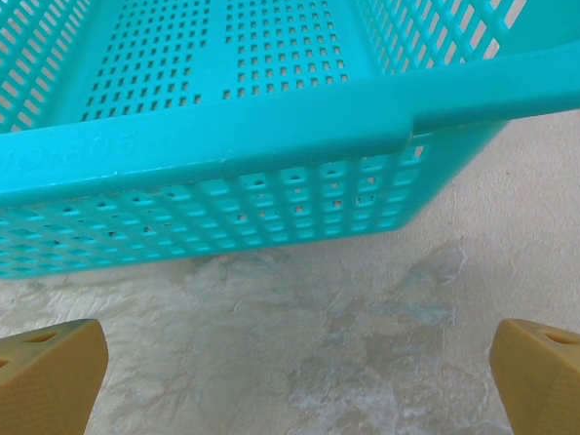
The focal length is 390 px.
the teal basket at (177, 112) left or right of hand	left
